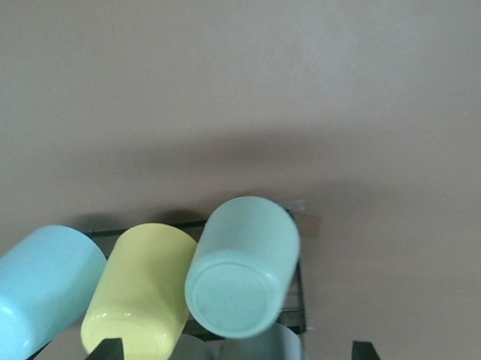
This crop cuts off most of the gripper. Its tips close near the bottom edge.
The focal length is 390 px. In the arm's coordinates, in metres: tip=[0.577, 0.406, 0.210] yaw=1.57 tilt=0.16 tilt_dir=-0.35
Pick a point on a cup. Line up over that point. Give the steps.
Cup: at (245, 259)
Spot straight below the gripper: (252, 288)
Error right in the picture ~ -0.003 m
Error up in the picture ~ 0.017 m
Picture right, in the arm's axes = (cos(yaw), sin(yaw)) = (cos(1.57), sin(1.57)) = (0.001, 1.000)
Picture up, in the arm's axes = (-sin(yaw), cos(yaw)) = (-1.000, 0.001)
Move = error right * picture right + error up * picture up = -0.003 * (0.001, 1.000) + 0.017 * (-1.000, 0.001) = (-0.017, -0.003) m
Target = tip + move = (0.577, 0.406) + (-0.017, -0.003) = (0.560, 0.403) m
Length of the move = sqrt((-0.017)**2 + (-0.003)**2) = 0.017 m
Lined up to begin with (within 0.02 m)? 0.017 < 0.02, so yes
